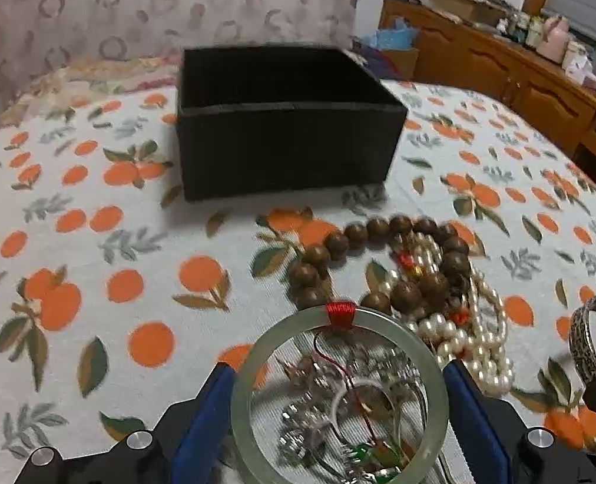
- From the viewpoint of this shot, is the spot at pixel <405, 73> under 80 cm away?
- No
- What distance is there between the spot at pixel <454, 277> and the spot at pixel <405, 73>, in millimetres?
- 1940 mm
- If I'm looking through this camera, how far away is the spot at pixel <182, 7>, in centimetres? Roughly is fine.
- 160 cm
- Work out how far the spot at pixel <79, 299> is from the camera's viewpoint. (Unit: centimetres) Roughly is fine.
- 15 cm
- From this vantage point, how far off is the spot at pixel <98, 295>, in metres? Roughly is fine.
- 0.15 m
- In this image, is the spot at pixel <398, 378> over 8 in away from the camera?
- No
